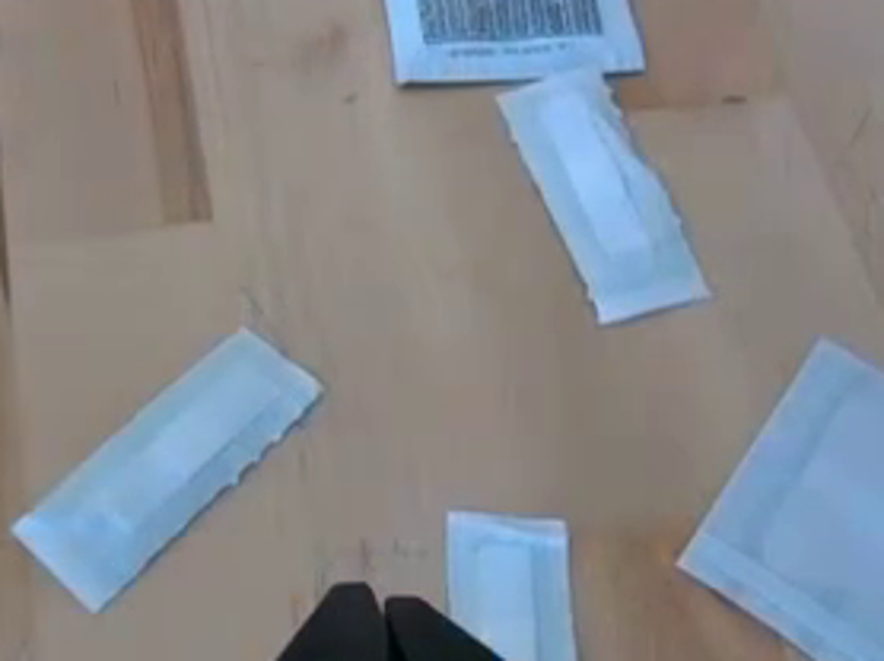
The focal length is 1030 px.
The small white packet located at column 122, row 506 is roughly 2.2cm across.
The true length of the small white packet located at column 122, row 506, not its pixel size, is 6.0cm.
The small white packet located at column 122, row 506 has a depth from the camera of 19.1cm.
